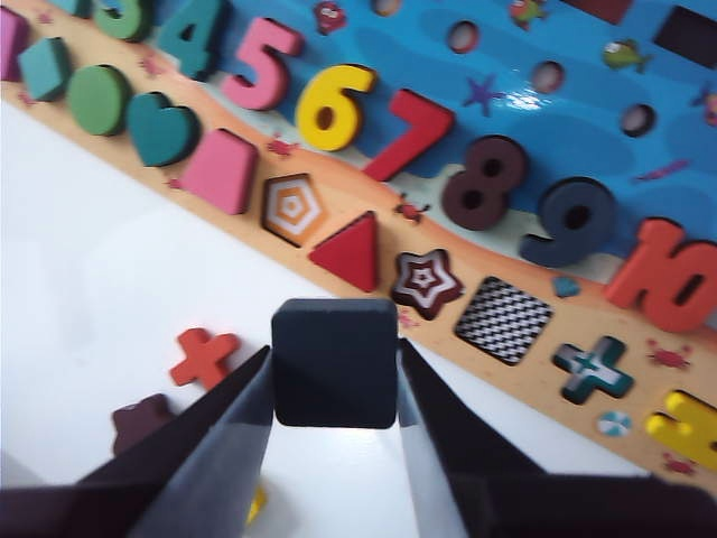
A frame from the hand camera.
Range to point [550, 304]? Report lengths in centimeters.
~23.0 centimeters.

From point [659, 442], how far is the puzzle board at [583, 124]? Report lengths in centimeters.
~14.7 centimeters.

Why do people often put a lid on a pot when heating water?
A lid traps heat and steam, so the water boils faster and uses less energy.

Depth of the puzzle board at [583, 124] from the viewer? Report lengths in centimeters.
~20.9 centimeters.

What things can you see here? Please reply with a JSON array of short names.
["gripper fingers", "dark square block", "puzzle board", "number pieces", "shape pieces", "red cross block", "dark brown block", "white surface"]

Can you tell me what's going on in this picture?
A gripper holds a dark square block above a white surface, next to a colorful puzzle board with number and shape pieces.

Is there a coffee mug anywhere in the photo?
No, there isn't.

